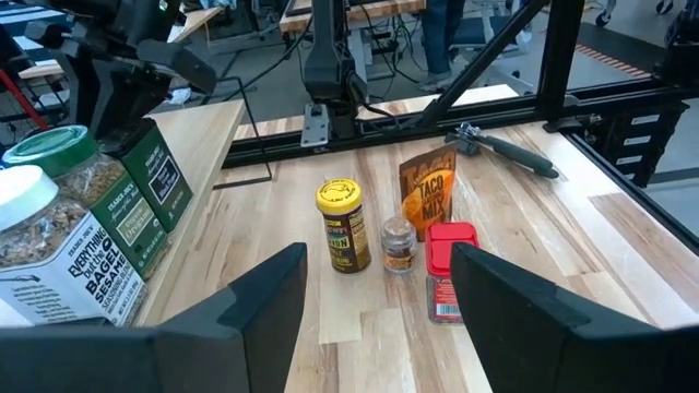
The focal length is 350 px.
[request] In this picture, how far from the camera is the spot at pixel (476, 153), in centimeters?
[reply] Roughly 58.4 centimeters
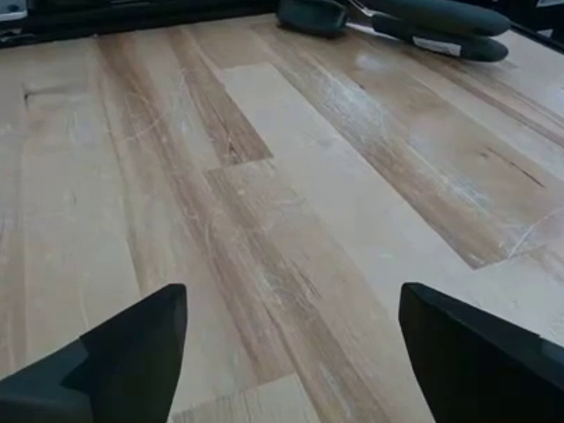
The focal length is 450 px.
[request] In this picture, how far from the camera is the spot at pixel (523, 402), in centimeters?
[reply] Roughly 6.6 centimeters
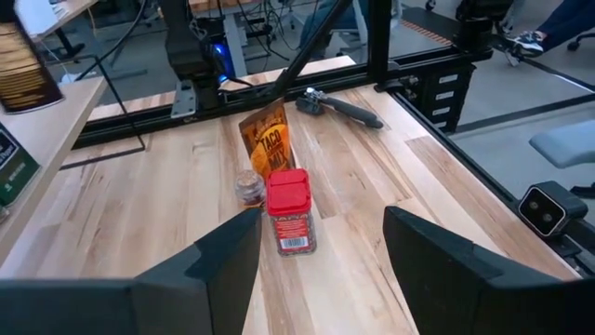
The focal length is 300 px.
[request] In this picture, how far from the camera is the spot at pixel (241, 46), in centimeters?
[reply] Roughly 211.7 centimeters
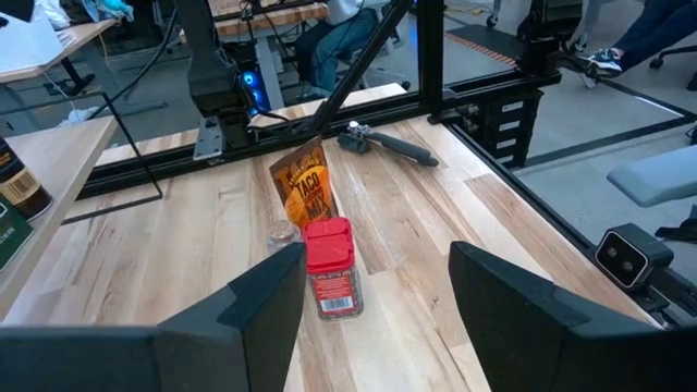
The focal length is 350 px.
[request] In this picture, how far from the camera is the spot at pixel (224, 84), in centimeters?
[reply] Roughly 54.7 centimeters
